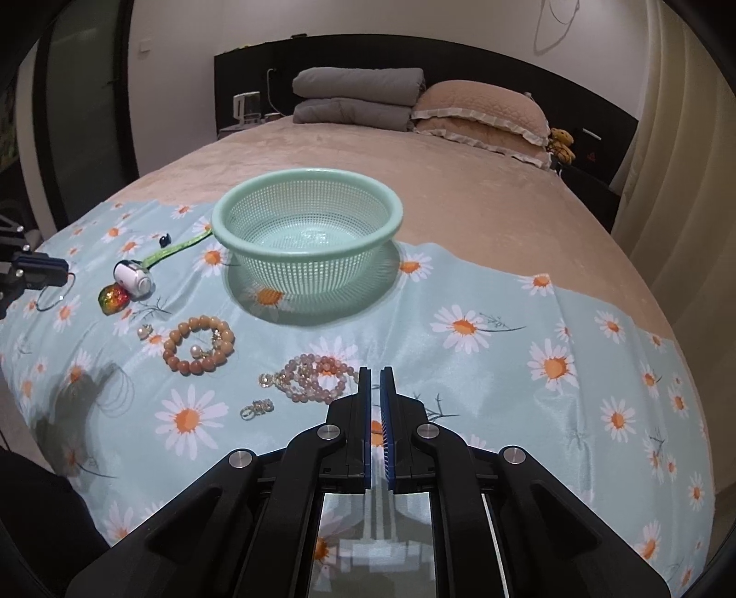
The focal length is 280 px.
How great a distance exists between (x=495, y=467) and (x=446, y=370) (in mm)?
175

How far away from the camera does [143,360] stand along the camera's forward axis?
0.671 ft

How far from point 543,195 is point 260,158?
807 millimetres

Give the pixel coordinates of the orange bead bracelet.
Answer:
(198, 344)

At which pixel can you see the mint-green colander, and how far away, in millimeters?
[307,229], 374 millimeters

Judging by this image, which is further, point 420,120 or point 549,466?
point 420,120

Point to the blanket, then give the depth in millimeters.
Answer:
(414, 156), 749 millimeters

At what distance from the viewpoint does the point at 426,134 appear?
1.139 m

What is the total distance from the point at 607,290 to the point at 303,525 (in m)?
0.530

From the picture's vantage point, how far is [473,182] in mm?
618

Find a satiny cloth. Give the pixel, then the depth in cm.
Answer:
(483, 294), 30.2 cm

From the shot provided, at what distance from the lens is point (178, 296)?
0.870 ft

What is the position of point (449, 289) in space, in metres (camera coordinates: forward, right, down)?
(0.304, 0.091, -0.019)

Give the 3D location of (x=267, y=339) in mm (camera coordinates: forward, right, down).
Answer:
(248, -92, 31)

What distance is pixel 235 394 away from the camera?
0.203 m

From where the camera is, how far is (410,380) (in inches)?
9.06

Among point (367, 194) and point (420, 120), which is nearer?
point (367, 194)

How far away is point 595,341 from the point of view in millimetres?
252

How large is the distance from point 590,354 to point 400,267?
0.243 metres

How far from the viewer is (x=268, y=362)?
23.2 centimetres

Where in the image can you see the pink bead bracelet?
[318,376]

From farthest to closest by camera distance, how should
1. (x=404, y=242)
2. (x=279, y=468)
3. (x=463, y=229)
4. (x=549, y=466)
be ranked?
(x=463, y=229)
(x=404, y=242)
(x=549, y=466)
(x=279, y=468)
